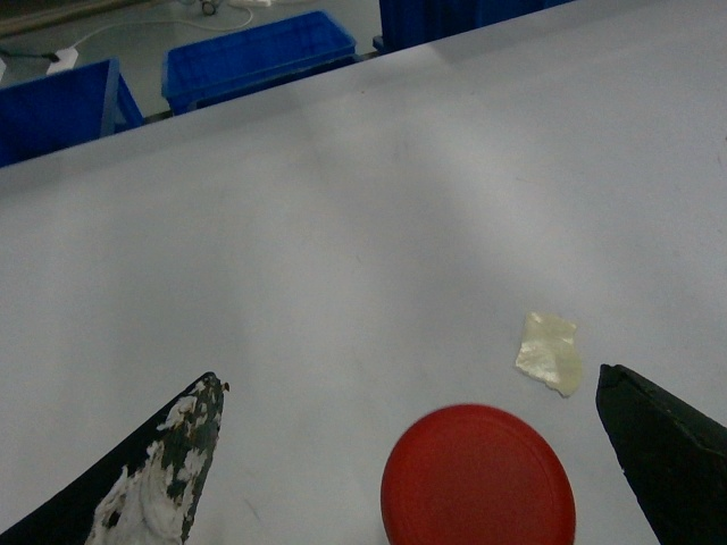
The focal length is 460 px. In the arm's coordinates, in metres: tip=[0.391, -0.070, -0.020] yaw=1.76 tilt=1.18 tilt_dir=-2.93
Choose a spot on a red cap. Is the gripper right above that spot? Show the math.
Red cap: pixel (473, 477)
Going straight down, the gripper lands at: (415, 475)
Gap right in the image: about 0.010 m
Gap up in the image: about -0.019 m
Image right, in the arm's axes = (cos(yaw), sin(yaw)) = (cos(1.76), sin(1.76)) = (-0.188, 0.982)
Image up, in the arm's axes = (-sin(yaw), cos(yaw)) = (-0.982, -0.188)
Move = gap right * image right + gap up * image up = 0.010 * (-0.188, 0.982) + (-0.019) * (-0.982, -0.188) = (0.017, 0.013) m
New position = tip + move = (0.391, -0.070) + (0.017, 0.013) = (0.408, -0.057) m
Length of the move = sqrt(0.017^2 + 0.013^2) = 0.021 m
Lined up (within 0.02 m)? 0.021 >= 0.02, so no
